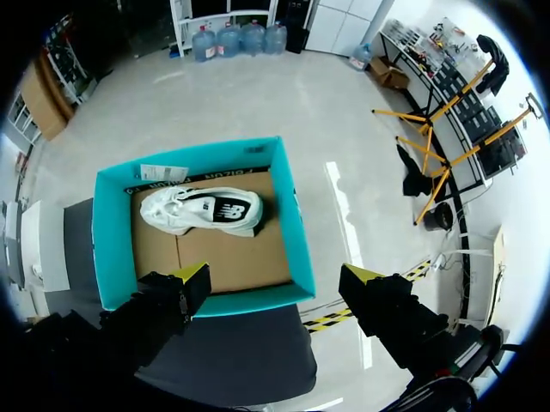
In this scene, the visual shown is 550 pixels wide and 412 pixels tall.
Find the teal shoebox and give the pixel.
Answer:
(289, 226)

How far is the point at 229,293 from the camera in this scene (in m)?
0.358

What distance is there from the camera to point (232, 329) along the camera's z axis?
347 millimetres

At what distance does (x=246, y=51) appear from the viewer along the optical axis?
1.672 metres

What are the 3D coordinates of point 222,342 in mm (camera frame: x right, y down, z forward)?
(-132, 340, 332)

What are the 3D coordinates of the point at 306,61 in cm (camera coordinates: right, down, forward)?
(38.7, -183.8, 181.6)

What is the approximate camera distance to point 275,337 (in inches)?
13.95

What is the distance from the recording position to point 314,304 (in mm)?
1107

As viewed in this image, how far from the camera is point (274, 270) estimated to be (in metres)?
0.392

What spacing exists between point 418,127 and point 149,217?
9.470 ft

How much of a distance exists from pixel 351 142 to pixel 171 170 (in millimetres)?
1568

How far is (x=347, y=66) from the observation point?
194.7cm

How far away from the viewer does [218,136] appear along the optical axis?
134.3cm

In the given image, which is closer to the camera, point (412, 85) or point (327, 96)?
point (327, 96)

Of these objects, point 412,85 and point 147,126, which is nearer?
point 147,126

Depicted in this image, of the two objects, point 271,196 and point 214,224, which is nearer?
point 214,224

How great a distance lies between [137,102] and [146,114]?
1.155 ft

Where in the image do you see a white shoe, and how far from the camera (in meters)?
(202, 211), 0.323 meters

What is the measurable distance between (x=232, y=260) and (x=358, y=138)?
164.0 cm
